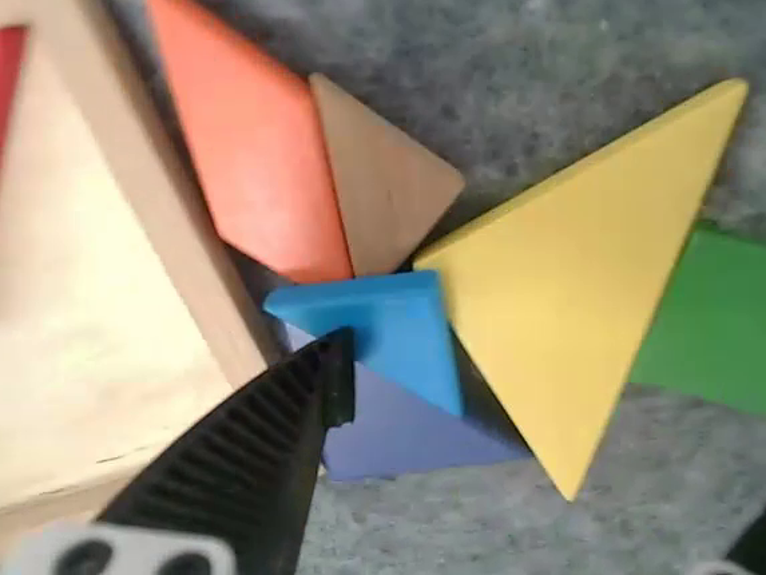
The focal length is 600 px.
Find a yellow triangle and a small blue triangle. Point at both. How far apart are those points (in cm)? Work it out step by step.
Yellow triangle: pixel (555, 277), depth ≈ 12.7 cm
Small blue triangle: pixel (395, 310), depth ≈ 12.1 cm
Offset across the image ≈ 3.4 cm
Depth offset = 12.7 − 12.1 = 0.6 cm
Total distance = √(offset across the image² + depth offset²) = √(3.4² + 0.6²) = 3.5 cm
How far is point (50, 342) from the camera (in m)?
0.15
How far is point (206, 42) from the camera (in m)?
0.11
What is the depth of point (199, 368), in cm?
14.5
